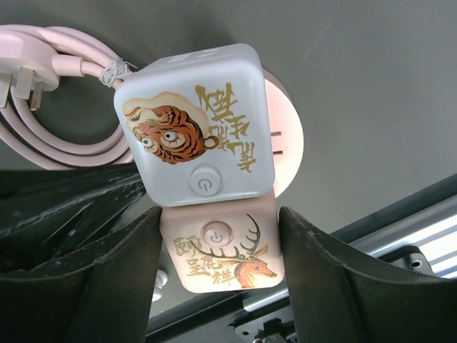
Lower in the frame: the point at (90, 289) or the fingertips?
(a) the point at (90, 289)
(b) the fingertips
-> (a)
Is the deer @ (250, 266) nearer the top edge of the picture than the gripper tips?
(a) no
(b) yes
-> (a)
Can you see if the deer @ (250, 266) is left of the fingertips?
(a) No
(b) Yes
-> (a)
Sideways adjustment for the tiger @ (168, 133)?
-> left: 20 mm
